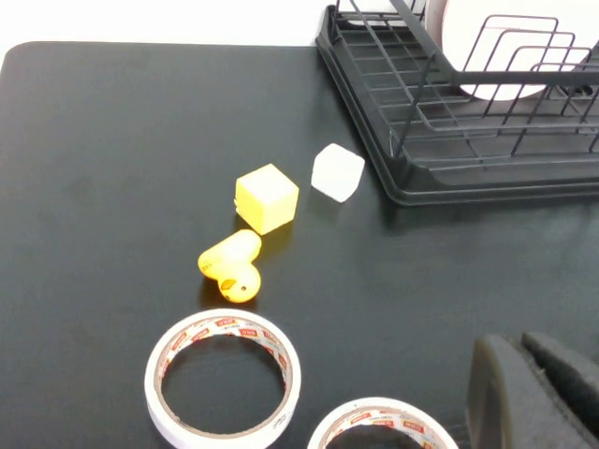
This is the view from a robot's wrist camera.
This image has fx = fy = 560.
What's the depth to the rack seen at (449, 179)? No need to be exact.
20 inches
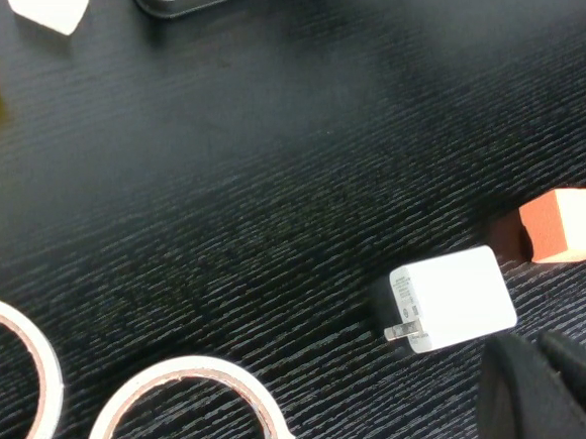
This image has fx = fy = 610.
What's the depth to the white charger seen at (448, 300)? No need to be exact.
13 inches
